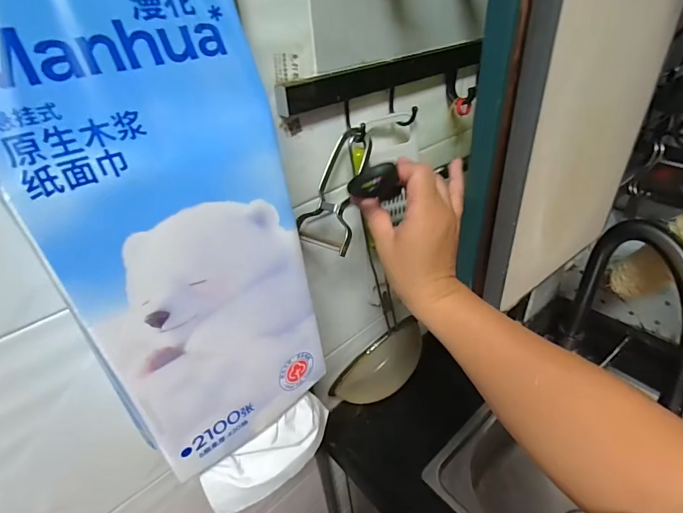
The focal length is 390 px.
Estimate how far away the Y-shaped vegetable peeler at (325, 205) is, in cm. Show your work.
Opposite edges: (353, 127), (298, 231)
Physical size ≈ 11.9 cm
Apparent size = √((353 - 298)² + (231 - 127)²) = 118 px
Depth = focal length · physical size / apparent size = 390 · 11.9 / 118 = 39.3 cm
